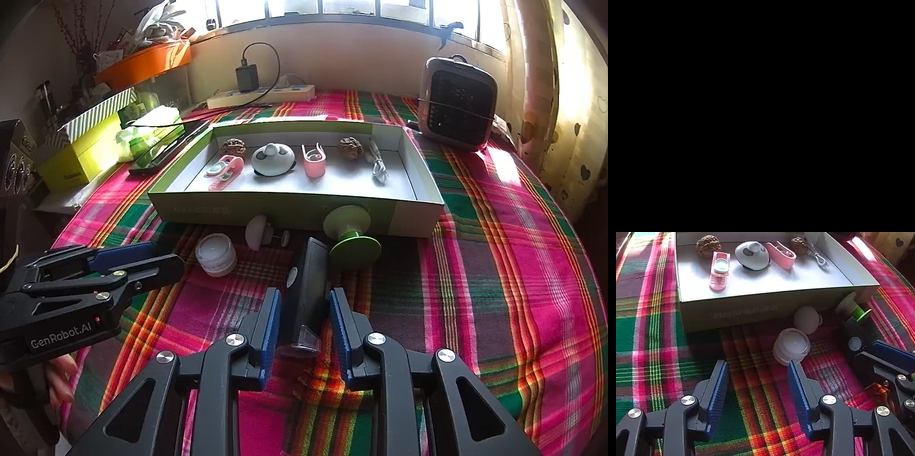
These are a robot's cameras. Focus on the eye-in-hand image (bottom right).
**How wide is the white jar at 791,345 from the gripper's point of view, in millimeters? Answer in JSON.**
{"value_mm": 27}

